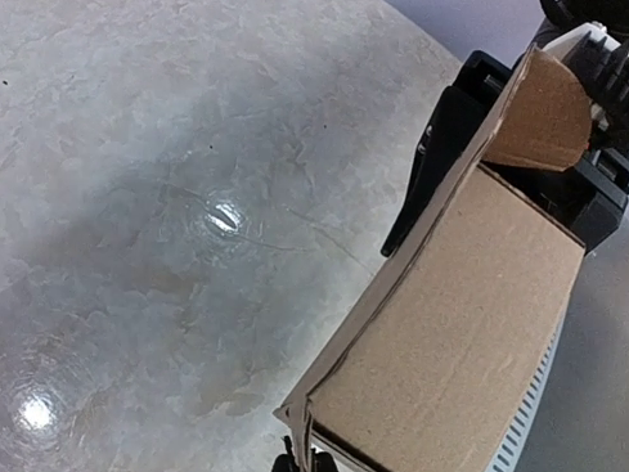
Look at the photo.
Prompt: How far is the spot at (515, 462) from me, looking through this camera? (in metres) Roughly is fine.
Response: 0.36 metres

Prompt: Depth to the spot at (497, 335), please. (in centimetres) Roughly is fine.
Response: 13 centimetres

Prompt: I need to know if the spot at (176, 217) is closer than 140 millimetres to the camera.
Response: no

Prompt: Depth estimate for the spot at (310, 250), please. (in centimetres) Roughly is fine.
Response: 38 centimetres

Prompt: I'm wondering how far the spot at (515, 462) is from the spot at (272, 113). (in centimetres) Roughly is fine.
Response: 41 centimetres

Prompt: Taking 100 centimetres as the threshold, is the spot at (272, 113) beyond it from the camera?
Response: no

